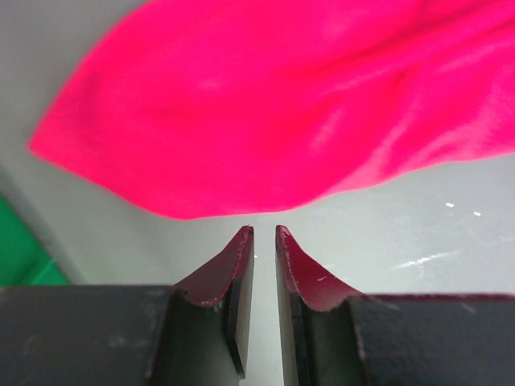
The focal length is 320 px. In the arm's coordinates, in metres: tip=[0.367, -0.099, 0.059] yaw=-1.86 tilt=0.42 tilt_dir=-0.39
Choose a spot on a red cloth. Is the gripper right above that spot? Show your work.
Red cloth: at (210, 108)
Where the gripper would land: (261, 202)
Gap right in the image ≈ -0.024 m
Gap up in the image ≈ 0.053 m
Image right, in the arm's axes = (cos(yaw), sin(yaw)) = (cos(-1.86), sin(-1.86)) = (-0.285, -0.958)
Image up, in the arm's axes = (-sin(yaw), cos(yaw)) = (0.958, -0.285)
Move = gap right × image right + gap up × image up = -0.024 × (-0.285, -0.958) + 0.053 × (0.958, -0.285) = (0.058, 0.008) m
New position = tip + move = (0.367, -0.099) + (0.058, 0.008) = (0.425, -0.091) m
Length of the move = √(0.058² + 0.008²) = 0.059 m
Lined up (within 0.02 m)? 0.059 ≥ 0.02, so no
